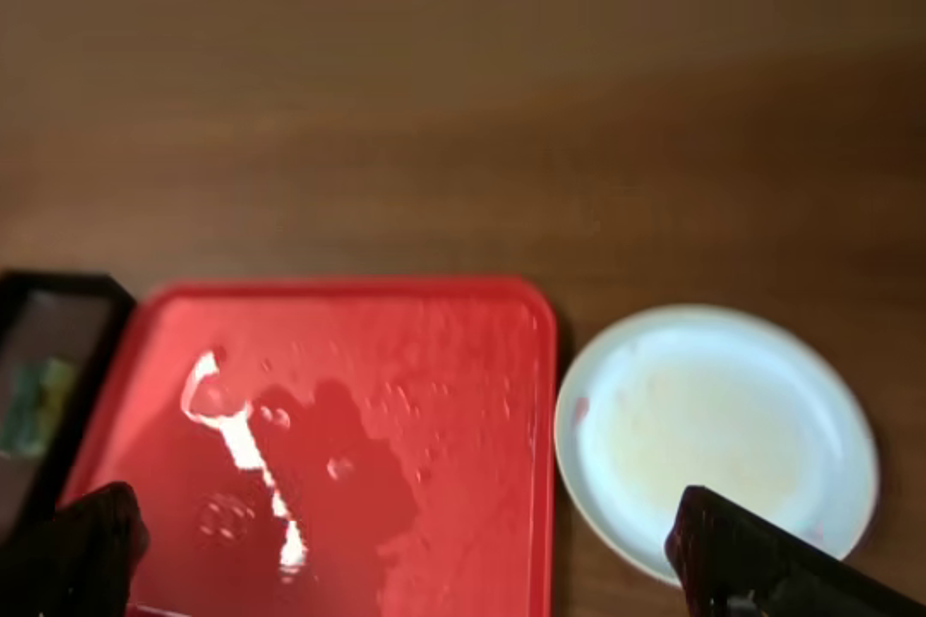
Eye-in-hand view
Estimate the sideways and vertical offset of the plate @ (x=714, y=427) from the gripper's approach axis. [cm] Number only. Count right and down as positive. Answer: +21.0, +16.2
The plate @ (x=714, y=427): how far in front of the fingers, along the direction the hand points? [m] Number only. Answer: 0.241
